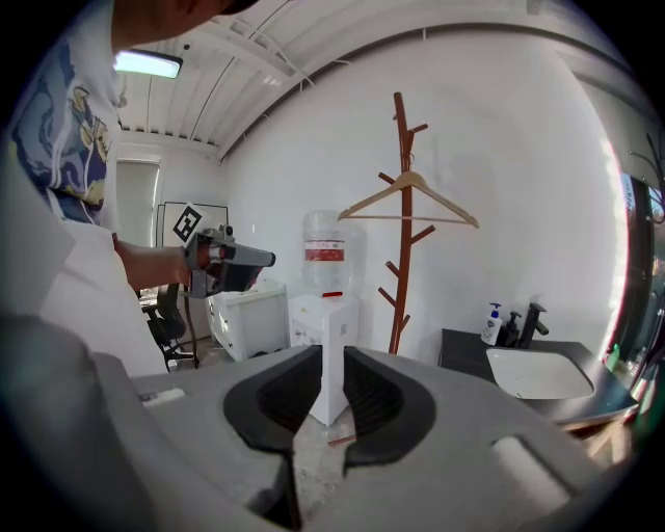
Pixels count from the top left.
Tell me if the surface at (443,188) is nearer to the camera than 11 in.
no
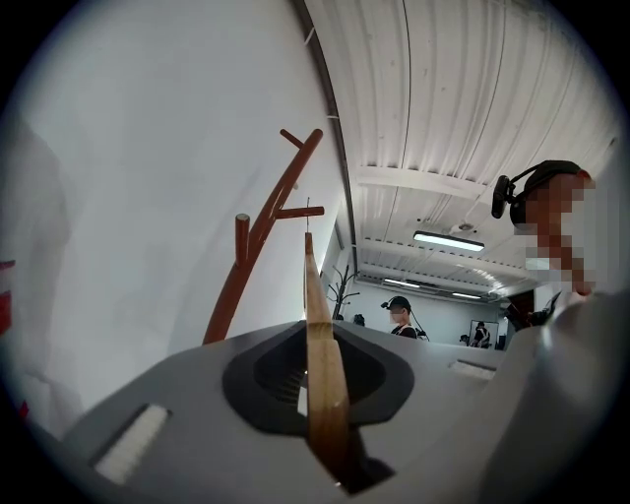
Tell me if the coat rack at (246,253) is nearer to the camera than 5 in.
no
